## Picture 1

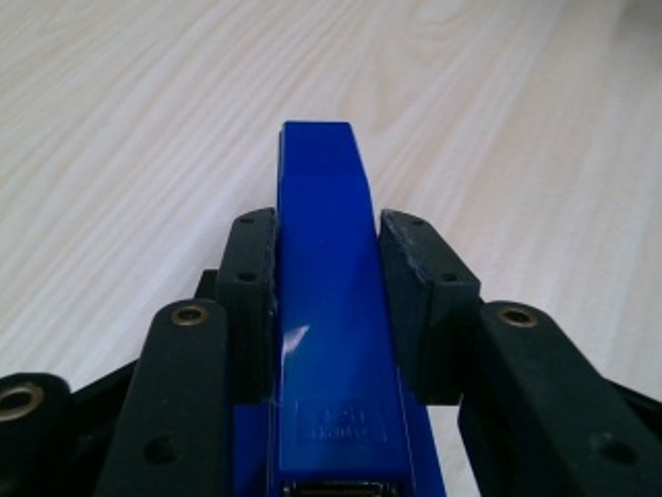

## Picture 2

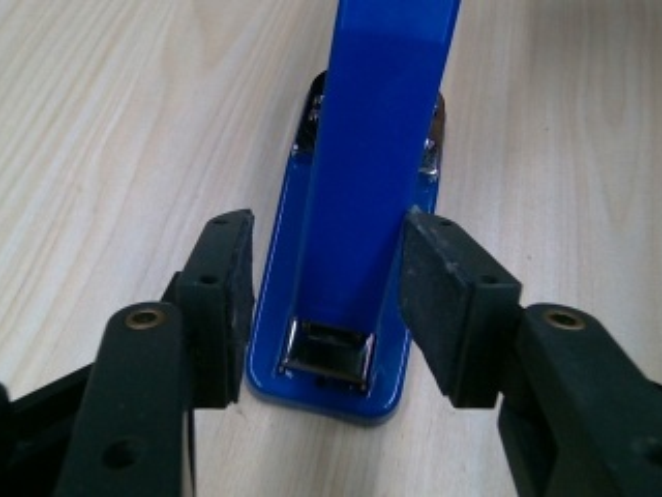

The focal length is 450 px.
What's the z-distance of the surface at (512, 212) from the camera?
The surface at (512, 212) is at a depth of 17.6 cm.

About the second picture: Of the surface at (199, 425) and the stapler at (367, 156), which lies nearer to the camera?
Depth-wise, of the surface at (199, 425) and the stapler at (367, 156), the nearer is the stapler at (367, 156).

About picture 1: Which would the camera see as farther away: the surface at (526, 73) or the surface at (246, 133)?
Seen from the camera, of the surface at (526, 73) and the surface at (246, 133) the further one is the surface at (526, 73).

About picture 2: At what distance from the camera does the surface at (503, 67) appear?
From the lens, the surface at (503, 67) is about 21.0 cm away.

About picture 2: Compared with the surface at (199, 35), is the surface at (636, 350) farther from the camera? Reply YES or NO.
NO

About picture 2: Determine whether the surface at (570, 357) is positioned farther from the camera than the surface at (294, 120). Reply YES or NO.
NO

